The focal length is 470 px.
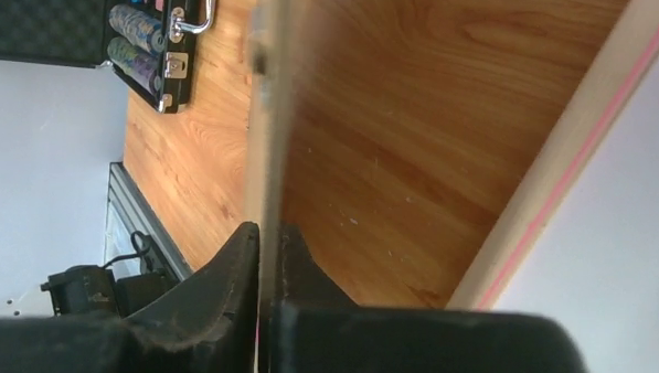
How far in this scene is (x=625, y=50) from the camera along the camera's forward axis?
0.199 meters

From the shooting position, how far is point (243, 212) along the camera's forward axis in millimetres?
466

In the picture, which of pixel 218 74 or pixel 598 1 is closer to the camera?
pixel 598 1

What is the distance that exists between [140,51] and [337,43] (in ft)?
1.061

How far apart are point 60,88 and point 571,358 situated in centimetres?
81.9

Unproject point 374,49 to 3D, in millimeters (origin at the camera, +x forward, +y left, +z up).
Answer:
(314, -29, 91)

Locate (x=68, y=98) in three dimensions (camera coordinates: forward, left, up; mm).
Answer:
(721, 420, 141)

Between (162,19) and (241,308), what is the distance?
1.546ft

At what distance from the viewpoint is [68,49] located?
630mm

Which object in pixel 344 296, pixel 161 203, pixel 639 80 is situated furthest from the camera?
pixel 161 203

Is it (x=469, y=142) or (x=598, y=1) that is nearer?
(x=598, y=1)

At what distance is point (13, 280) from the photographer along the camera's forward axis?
2.681ft

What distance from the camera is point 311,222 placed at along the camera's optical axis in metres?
0.382

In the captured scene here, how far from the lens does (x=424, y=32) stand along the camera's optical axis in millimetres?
284

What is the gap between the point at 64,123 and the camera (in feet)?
2.411

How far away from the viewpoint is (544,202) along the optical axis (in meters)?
0.229

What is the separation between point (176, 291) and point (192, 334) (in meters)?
0.028

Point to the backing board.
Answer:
(267, 80)
